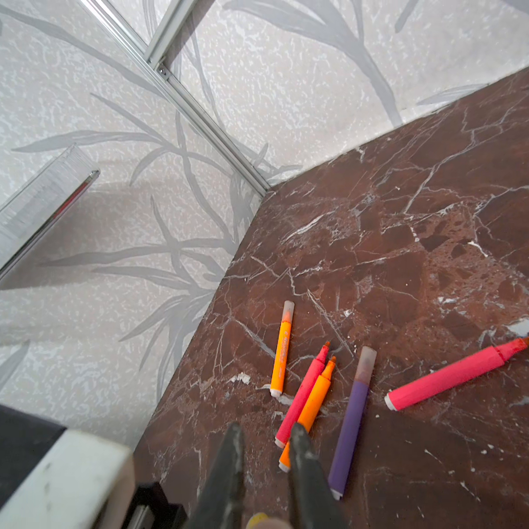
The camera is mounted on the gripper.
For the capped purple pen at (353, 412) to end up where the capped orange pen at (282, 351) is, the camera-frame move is 6 centimeters left, 2 centimeters up and 12 centimeters forward.
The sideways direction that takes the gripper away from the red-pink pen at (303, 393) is left.
